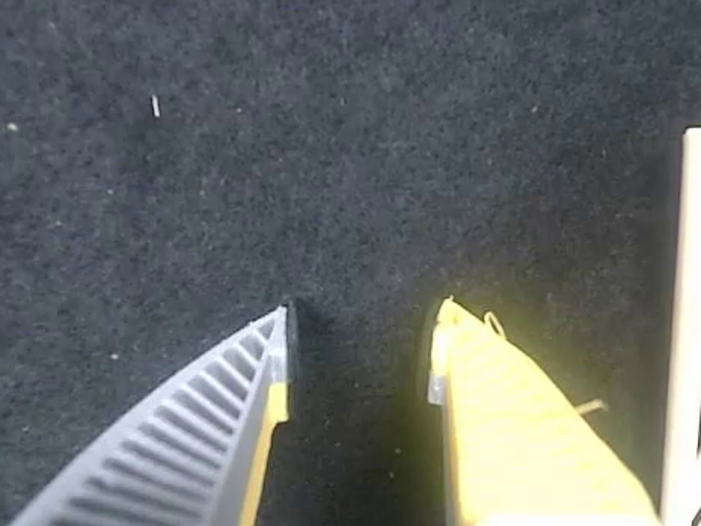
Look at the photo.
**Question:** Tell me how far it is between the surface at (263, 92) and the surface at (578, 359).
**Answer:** around 8 centimetres

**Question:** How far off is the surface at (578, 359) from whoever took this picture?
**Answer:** around 14 centimetres

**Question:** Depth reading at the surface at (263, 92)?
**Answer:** around 13 centimetres

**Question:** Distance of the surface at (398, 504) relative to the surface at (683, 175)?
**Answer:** around 9 centimetres

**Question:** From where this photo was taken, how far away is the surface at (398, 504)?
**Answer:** around 15 centimetres

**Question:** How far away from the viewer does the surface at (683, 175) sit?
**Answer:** around 14 centimetres

